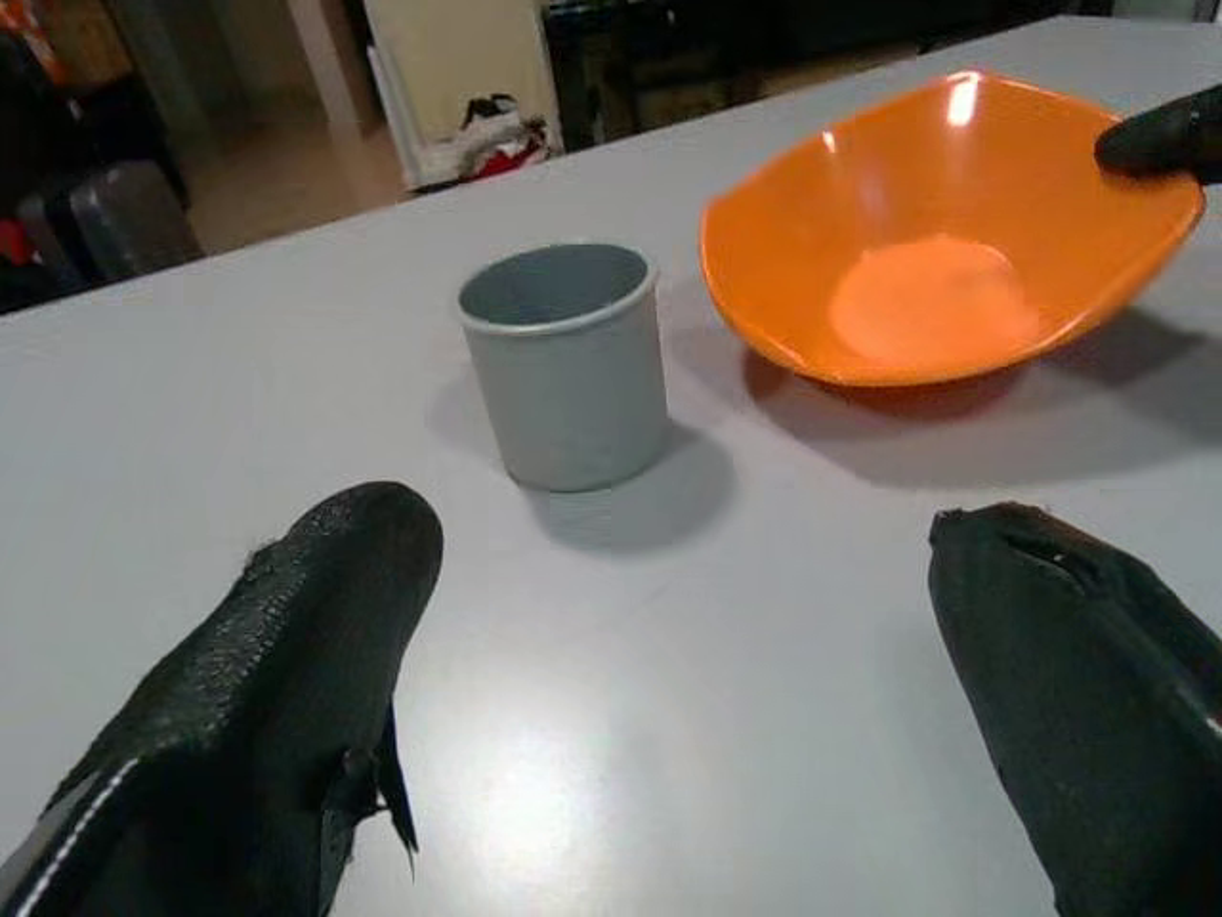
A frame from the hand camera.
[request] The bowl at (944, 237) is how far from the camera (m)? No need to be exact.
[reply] Roughly 0.39 m from the viewpoint.
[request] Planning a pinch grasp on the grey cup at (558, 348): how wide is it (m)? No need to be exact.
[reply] About 0.07 m, judging by the image.
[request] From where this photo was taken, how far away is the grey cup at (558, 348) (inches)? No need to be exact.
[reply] The camera is 11 in from the grey cup at (558, 348).
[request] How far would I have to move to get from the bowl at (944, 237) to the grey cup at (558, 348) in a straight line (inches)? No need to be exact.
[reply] My estimate is 9 in.
